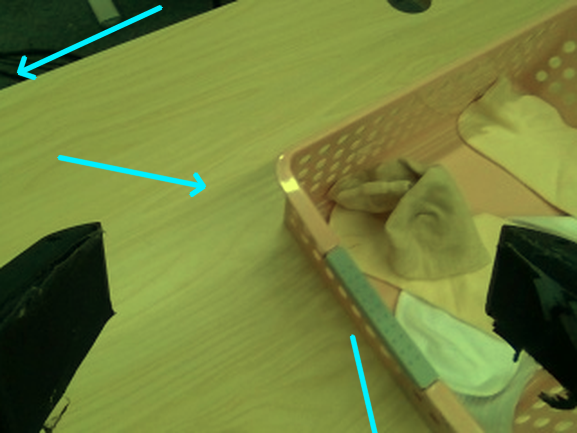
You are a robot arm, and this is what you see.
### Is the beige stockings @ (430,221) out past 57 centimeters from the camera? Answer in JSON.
{"value": false}

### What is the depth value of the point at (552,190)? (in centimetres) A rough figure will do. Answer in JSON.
{"value_cm": 33}

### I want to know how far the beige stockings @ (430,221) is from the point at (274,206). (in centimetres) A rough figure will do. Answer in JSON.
{"value_cm": 12}

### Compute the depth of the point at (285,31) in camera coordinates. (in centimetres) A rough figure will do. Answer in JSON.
{"value_cm": 40}

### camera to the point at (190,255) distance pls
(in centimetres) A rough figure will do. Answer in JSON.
{"value_cm": 29}

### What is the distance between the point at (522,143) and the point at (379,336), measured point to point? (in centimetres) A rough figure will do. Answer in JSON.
{"value_cm": 25}

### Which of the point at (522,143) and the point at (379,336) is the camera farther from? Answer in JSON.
{"value": "point at (522,143)"}

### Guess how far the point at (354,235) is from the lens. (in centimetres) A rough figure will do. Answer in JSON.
{"value_cm": 30}

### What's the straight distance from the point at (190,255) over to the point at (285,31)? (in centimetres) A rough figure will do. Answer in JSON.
{"value_cm": 25}

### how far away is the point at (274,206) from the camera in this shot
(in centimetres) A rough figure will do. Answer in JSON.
{"value_cm": 31}

